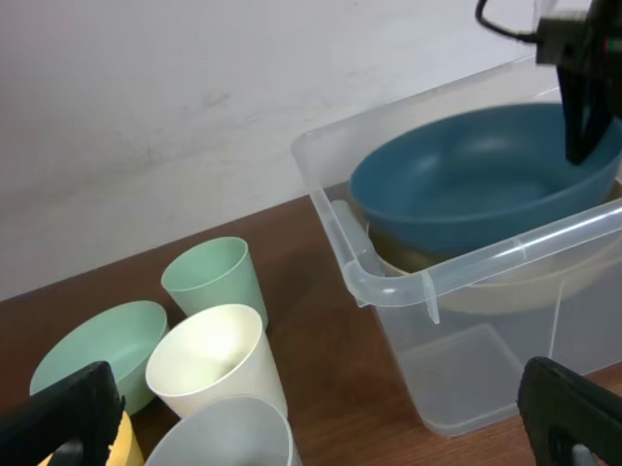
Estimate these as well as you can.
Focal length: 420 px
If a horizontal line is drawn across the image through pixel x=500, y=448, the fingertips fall above it.
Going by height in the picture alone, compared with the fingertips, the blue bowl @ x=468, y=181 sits higher.
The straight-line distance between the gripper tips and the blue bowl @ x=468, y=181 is 34 cm.
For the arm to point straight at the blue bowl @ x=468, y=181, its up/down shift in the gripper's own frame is 6 cm down.
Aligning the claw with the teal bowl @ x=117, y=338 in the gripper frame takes 20 cm to the left and 20 cm down.
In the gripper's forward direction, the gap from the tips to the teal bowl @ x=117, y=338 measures 26 cm.
